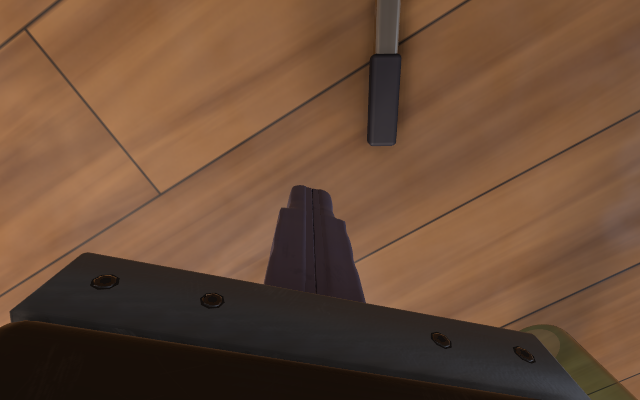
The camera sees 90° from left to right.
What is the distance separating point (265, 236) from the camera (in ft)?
0.777

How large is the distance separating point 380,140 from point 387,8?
0.074 meters

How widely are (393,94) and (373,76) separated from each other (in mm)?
16

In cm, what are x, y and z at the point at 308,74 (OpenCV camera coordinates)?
(-0.7, -7.9, 20.1)

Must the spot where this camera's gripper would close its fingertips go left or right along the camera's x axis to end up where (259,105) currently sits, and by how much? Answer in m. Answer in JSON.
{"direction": "left", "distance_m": 0.032}

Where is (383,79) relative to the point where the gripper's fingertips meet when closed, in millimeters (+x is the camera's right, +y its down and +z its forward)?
(45, -76, 6)

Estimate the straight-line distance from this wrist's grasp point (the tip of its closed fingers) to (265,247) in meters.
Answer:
0.071

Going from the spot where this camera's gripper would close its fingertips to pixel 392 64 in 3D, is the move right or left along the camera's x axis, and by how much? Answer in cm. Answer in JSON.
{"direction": "right", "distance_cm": 5.0}

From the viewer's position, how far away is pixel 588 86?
0.683ft

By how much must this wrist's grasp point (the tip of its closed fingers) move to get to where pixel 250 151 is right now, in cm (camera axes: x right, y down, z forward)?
(-3.9, -3.6, 3.0)

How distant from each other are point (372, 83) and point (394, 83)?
0.52 inches

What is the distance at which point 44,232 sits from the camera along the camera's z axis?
23.1 cm

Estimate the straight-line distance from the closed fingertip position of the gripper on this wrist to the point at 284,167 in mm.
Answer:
46

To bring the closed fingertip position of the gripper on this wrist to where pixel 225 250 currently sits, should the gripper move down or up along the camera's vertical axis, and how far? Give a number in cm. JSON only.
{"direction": "down", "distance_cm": 3.4}

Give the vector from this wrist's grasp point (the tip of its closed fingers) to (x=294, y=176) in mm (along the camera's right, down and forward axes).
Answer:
(-10, -20, 37)

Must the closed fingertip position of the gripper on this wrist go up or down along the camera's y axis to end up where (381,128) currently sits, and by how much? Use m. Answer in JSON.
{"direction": "up", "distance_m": 0.049}

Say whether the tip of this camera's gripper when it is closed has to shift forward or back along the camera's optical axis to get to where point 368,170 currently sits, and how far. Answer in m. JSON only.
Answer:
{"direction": "forward", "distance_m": 0.037}

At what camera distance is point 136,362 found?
48mm

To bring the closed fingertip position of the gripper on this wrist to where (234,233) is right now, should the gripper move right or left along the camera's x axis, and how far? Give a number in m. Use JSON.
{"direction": "left", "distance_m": 0.055}

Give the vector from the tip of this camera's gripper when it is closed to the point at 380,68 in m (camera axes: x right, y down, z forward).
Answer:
(0.043, -0.082, 0.004)
